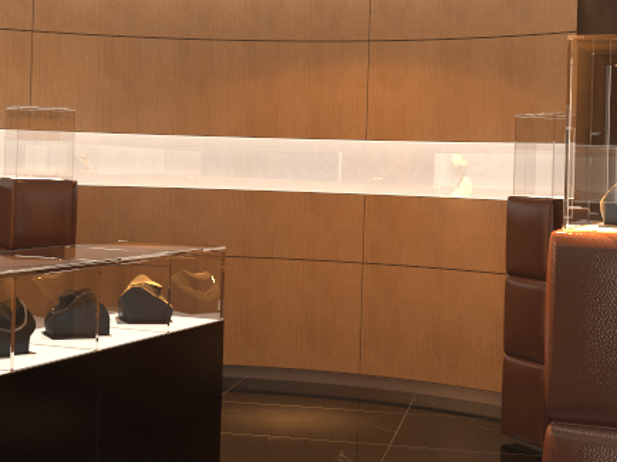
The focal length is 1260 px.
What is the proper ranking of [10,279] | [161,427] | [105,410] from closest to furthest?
[10,279] → [105,410] → [161,427]

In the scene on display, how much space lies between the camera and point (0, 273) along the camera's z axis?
4.59 m

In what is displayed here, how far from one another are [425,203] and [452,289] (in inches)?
25.5

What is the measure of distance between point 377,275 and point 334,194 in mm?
688

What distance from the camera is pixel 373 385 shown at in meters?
9.54

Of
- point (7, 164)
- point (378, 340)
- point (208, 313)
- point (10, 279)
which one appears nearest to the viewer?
point (10, 279)

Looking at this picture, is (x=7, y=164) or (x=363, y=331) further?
(x=363, y=331)

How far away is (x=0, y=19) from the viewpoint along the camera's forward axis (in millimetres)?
9240

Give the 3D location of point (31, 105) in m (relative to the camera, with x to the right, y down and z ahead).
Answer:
(-2.08, -0.94, 9.38)

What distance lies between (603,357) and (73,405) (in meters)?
2.57

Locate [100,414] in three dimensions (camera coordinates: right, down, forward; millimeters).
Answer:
(-871, 763, 5313)

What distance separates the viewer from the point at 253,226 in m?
9.68

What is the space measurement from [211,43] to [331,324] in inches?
92.1

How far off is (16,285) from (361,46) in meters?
5.21

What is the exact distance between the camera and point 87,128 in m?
9.54

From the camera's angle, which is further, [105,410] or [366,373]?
[366,373]

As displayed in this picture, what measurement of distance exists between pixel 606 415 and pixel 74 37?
7.02 m

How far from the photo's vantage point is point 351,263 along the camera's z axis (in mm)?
9514

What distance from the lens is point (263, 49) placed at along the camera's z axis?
9.60 m

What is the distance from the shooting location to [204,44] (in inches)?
379

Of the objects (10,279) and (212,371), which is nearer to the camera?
(10,279)

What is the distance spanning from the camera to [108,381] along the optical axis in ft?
17.6

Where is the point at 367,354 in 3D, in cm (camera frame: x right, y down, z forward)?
(44, 92, 949)
